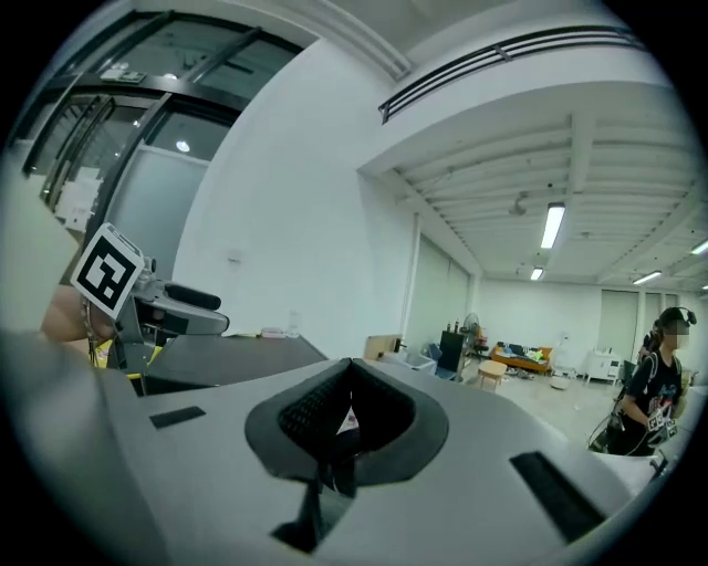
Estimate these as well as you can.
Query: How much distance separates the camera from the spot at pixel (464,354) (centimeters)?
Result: Its depth is about 255.5cm.
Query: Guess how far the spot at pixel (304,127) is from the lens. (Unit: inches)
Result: Roughly 46.0in from the viewpoint.
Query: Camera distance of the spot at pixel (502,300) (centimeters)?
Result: Looks like 404.3cm.
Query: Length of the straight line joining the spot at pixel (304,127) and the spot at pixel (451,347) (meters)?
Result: They're about 3.584m apart.
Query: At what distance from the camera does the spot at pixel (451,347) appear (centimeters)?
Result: I'd say 251.1cm.
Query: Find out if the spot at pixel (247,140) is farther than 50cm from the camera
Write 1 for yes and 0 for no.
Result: 1
